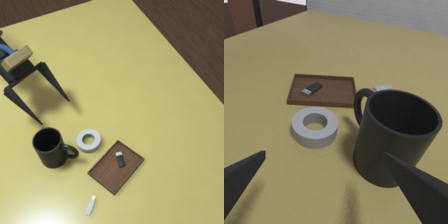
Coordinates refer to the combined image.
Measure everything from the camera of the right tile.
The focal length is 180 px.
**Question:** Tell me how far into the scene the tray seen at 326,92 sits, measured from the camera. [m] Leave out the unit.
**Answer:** 0.311

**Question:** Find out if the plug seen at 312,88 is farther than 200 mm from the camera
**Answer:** Yes

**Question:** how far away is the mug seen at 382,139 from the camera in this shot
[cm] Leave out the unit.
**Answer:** 15.4

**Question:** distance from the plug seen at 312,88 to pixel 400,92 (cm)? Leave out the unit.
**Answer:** 15.5

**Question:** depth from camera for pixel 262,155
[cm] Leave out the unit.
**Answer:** 12.5

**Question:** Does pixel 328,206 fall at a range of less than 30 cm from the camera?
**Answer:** Yes

